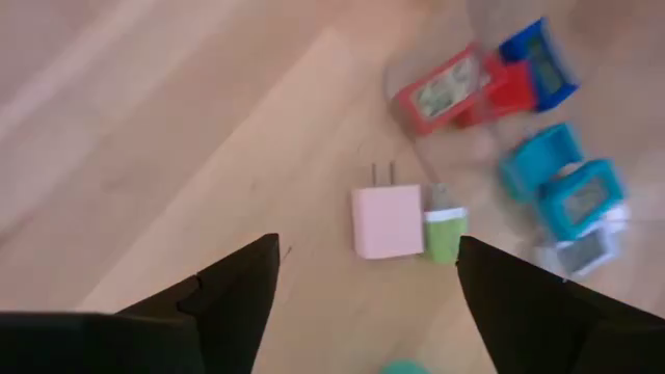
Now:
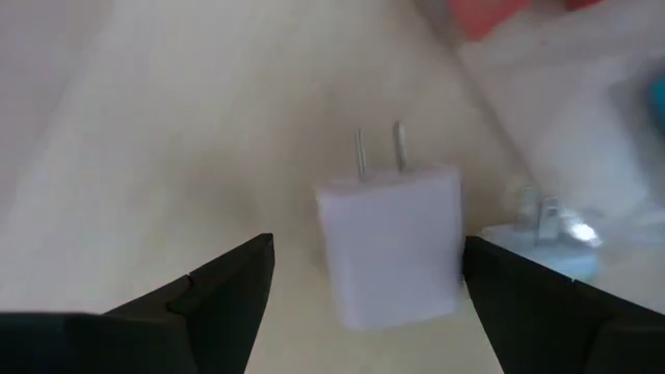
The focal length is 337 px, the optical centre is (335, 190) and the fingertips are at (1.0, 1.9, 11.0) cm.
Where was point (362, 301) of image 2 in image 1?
[373, 244]
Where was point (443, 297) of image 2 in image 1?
[416, 243]
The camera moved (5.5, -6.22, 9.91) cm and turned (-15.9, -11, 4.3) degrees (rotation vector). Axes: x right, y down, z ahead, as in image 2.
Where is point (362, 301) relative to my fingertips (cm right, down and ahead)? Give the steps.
Match in image 1: (373, 244)
Lens distortion: small
Without the rotation = (373, 244) rotated by (15.9, 11, -4.3) degrees = (441, 144)
Disparity in y = 144 − 301 = -157 px
Pixels from centre = 144 − 190 = -46 px
Depth = (focal length × move down − pixels from centre × move ahead) ÷ disparity = (337 × (-6.22) − (-46) × 9.91) ÷ (-157) = (-2096.14 − (-455.86)) ÷ (-157) = -1640.28 ÷ (-157) = 10.4 cm
Right of the camera = (x − centre x) × depth ÷ focal length = (362 − 335) × 10.4 ÷ 337 = 0.8 cm
Down from the camera = (y − centre y) × depth ÷ focal length = (301 − 190) × 10.4 ÷ 337 = 3.4 cm
From the fingertips = (right, down, depth) − fingertips = (0.8, 3.4, 10.4) − (1.0, 1.9, 11.0) = (-0.2, 1.5, -0.6) cm
Between the fingers? maybe
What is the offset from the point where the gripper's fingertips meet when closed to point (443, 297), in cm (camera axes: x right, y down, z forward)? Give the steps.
Match in image 1: (416, 243)
Lens distortion: small
Without the rotation = (416, 243) rotated by (15.9, 11, -4.3) degrees = (489, 140)
Disparity in y = 140 − 297 = -157 px
Pixels from centre = 140 − 190 = -50 px
Depth = (focal length × move down − pixels from centre × move ahead) ÷ disparity = (337 × (-6.22) − (-50) × 9.91) ÷ (-157) = (-2096.14 − (-495.5)) ÷ (-157) = -1600.64 ÷ (-157) = 10.2 cm
Right of the camera = (x − centre x) × depth ÷ focal length = (443 − 335) × 10.2 ÷ 337 = 3.3 cm
Down from the camera = (y − centre y) × depth ÷ focal length = (297 − 190) × 10.2 ÷ 337 = 3.2 cm
From the fingertips = (right, down, depth) − fingertips = (3.3, 3.2, 10.2) − (1.0, 1.9, 11.0) = (2.3, 1.3, -0.8) cm
Between the fingers? maybe
